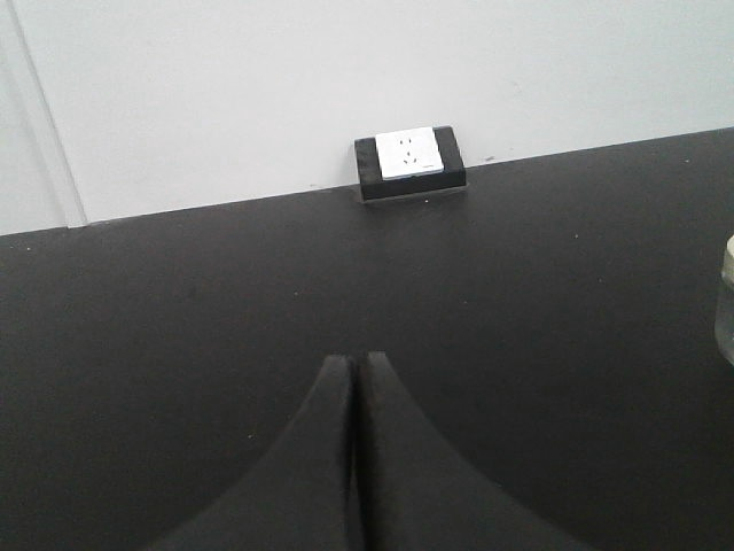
Projected onto the approach axis, the distance from the fingertips to the jar located at [725, 303] comes to 23.6cm.
The off-center distance of the jar located at [725, 303] from the gripper centerline is 25.3cm right.
